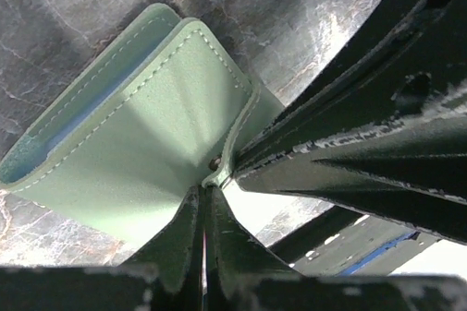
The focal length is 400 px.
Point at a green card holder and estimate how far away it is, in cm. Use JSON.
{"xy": [162, 107], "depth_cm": 13.1}
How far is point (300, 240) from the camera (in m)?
0.25
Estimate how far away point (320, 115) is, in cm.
10.6
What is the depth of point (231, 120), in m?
0.14
